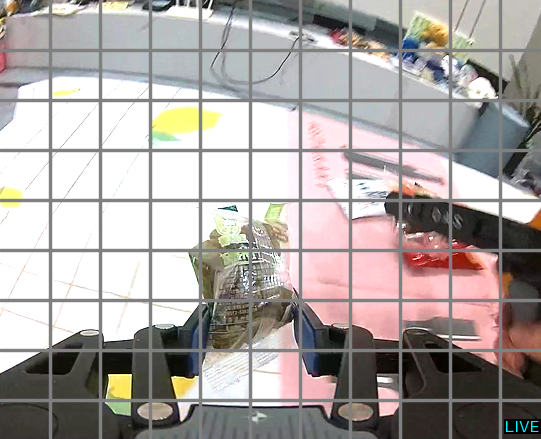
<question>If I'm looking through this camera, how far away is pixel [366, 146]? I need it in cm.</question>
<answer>50.3cm.</answer>
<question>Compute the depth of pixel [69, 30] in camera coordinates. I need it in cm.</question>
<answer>It's 120.9cm away.</answer>
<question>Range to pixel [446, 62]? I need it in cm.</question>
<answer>About 144.2cm from the camera.</answer>
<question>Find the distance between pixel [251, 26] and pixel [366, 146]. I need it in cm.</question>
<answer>About 108.9cm.</answer>
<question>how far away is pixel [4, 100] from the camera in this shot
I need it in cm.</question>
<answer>Somewhere near 110.3cm.</answer>
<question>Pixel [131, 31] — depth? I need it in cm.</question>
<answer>Roughly 125.2cm.</answer>
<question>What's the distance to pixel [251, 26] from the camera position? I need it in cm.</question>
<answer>129.6cm from the camera.</answer>
